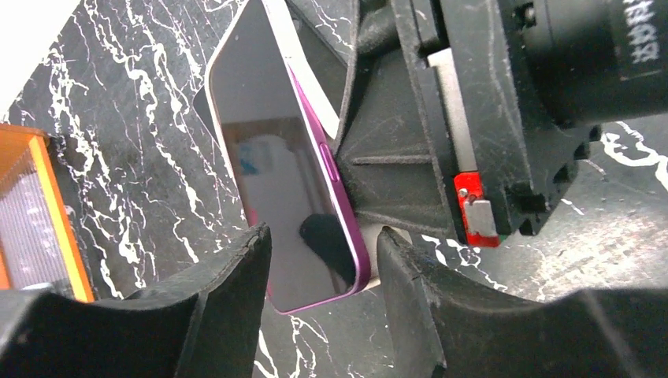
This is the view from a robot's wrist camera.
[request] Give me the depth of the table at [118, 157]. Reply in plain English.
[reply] About 428 millimetres.
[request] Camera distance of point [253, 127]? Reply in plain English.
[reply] I'd say 168 millimetres.
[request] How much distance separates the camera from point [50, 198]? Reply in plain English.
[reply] That's 446 millimetres.
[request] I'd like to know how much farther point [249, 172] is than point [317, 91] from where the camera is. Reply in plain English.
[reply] The gap is 30 millimetres.
